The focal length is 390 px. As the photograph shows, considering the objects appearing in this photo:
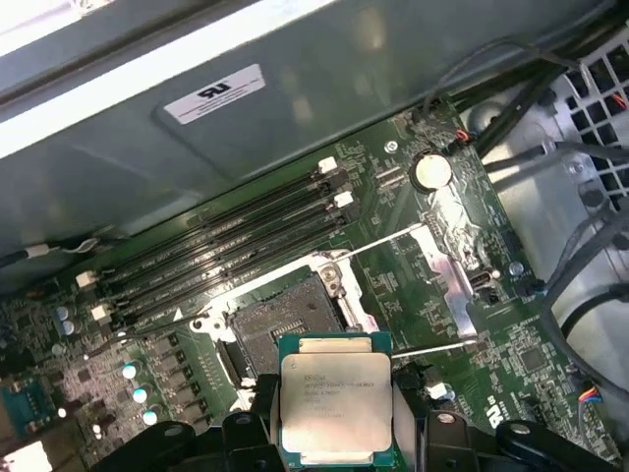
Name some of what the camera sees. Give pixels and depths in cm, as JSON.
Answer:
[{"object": "cpu cover", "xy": [451, 280], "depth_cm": 22.5}]

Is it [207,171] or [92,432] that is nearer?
[207,171]

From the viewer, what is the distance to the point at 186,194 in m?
0.20

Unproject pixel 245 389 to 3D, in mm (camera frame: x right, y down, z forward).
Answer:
(-38, 85, 222)

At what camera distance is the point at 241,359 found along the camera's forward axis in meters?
0.23

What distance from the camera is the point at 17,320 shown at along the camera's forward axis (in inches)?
9.04

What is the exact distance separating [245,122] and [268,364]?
0.448ft

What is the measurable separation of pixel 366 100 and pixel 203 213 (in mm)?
111

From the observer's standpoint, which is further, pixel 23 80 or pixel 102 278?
pixel 102 278

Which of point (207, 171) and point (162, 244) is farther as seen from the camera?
point (162, 244)

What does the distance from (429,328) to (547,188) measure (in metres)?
0.12

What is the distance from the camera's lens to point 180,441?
104 millimetres

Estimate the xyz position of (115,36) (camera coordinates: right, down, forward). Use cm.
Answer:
(-4.0, -4.2, 7.9)

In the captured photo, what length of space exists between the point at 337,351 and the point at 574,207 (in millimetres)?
185

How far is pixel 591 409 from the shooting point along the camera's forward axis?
0.730 feet

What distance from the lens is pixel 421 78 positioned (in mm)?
192

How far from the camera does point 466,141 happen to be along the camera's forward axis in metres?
0.21

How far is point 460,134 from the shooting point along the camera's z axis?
208 mm
